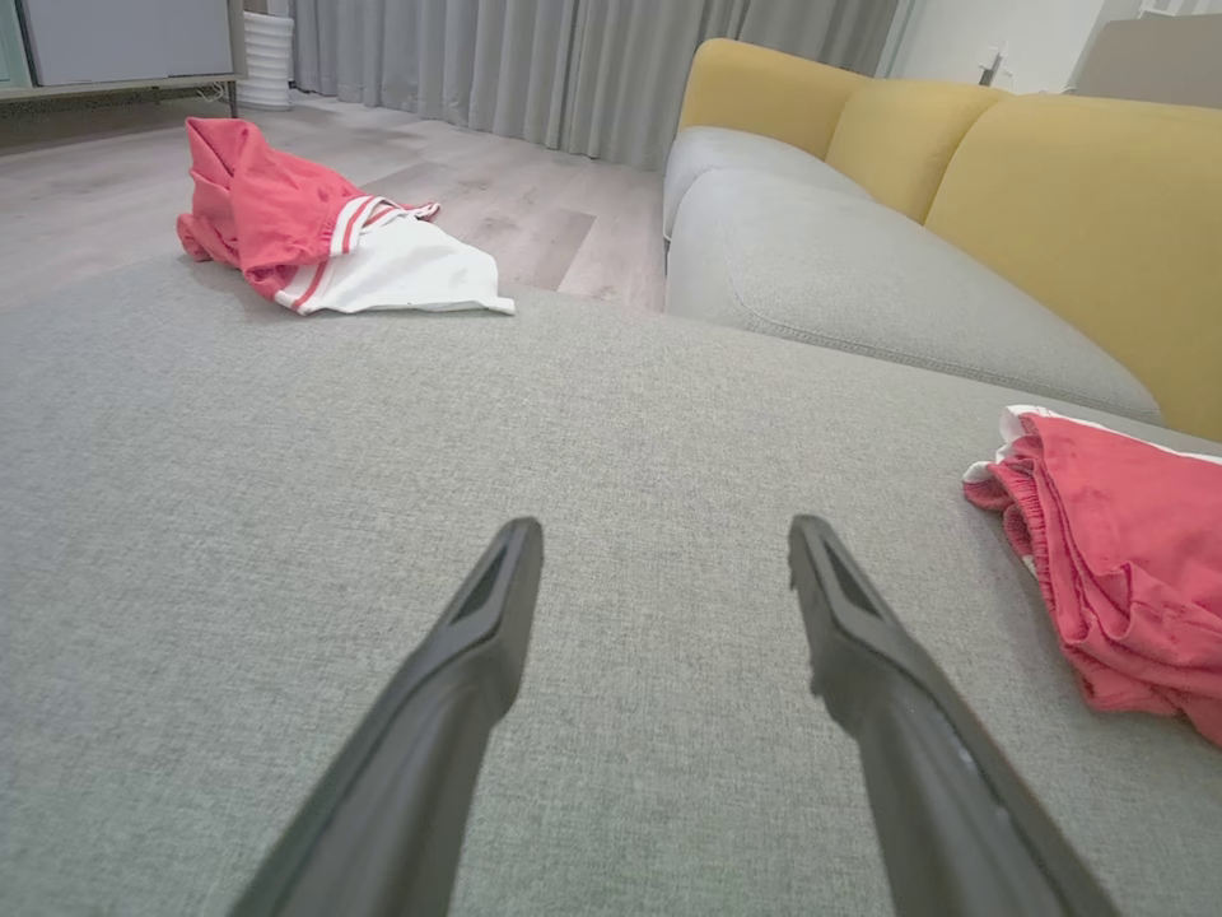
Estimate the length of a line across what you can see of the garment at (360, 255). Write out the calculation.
Real size ≈ 17.0 cm
Edges: (194, 183), (477, 306)
Size in the image = sqrt((477 - 194)^2 + (306 - 183)^2) = 309 px
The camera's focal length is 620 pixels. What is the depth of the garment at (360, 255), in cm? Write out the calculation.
Depth = focal length * real size / size in the image = 620 * 17.0 / 309 = 34.1 cm
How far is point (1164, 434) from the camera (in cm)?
49.5
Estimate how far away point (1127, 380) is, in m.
0.748
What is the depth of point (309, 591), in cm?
19.2
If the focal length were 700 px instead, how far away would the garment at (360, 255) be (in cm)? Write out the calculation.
Depth = focal length * real size / size in the image = 700 * 17.0 / 309 = 38.5 cm
